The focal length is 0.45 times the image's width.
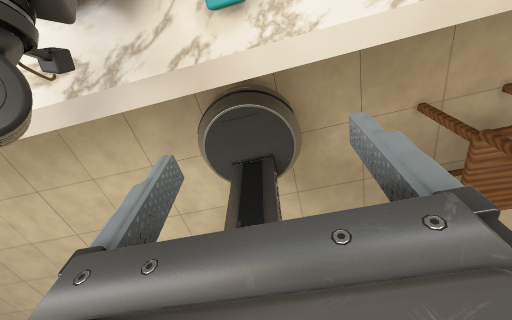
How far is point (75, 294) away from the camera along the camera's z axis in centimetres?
6.2

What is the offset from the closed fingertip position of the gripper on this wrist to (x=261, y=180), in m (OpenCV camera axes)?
(0.022, 0.100, 0.928)

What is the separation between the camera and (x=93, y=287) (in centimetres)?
6.3

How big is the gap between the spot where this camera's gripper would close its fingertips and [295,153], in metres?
1.104

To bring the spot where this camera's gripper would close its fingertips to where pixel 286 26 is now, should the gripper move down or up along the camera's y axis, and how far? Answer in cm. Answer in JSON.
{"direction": "up", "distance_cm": 17.6}

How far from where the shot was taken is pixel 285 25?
1.073 ft

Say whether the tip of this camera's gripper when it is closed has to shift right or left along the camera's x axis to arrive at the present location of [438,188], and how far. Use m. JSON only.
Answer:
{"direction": "right", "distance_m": 0.057}

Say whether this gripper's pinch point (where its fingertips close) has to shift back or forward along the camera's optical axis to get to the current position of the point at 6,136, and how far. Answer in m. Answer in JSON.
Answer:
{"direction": "forward", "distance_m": 0.025}

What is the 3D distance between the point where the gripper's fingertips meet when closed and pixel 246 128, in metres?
1.021

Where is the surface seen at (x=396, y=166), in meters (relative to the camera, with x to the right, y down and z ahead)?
(0.054, 0.003, 0.092)

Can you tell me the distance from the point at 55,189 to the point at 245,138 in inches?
58.62

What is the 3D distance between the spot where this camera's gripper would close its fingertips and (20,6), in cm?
22.3

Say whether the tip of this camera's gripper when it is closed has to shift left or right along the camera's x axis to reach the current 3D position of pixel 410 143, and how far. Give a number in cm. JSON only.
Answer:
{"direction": "right", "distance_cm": 6.3}

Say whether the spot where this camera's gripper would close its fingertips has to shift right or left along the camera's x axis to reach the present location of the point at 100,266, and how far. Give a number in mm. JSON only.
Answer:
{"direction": "left", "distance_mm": 47}

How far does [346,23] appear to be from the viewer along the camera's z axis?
1.068 feet

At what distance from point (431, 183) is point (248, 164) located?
3.771 ft

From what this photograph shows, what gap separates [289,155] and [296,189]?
510 mm

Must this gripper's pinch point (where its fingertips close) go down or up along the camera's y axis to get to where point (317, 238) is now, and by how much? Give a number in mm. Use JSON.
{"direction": "down", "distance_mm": 26}

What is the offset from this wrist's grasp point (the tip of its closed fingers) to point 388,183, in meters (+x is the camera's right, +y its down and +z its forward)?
(0.054, 0.017, -0.052)

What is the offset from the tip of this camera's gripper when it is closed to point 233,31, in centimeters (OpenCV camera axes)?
(-3.4, -17.1, 17.8)
